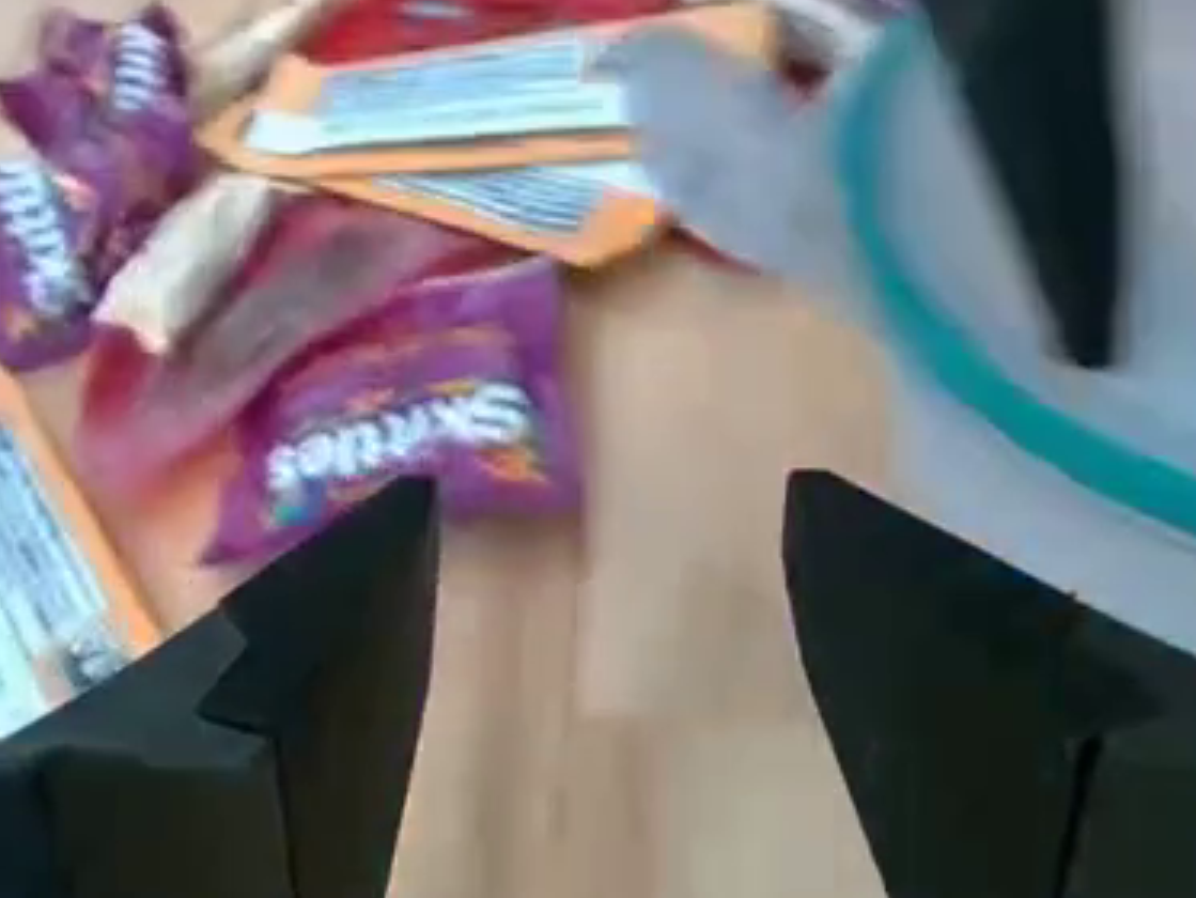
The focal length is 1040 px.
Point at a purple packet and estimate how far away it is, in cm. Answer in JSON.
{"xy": [421, 399], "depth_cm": 23.0}
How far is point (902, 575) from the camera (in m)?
0.080
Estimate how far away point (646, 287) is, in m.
0.253
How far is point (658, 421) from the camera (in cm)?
22.8
